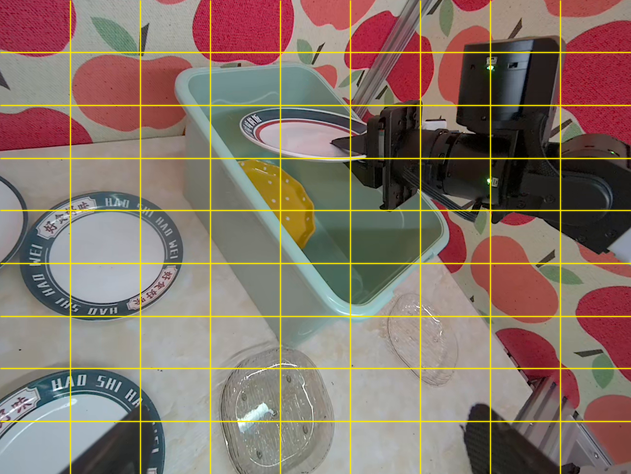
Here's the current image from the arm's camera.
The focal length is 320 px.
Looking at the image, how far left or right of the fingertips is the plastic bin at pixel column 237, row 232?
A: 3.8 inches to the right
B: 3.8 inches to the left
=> B
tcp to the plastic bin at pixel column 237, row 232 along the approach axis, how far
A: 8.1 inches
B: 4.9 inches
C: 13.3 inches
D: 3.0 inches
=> C
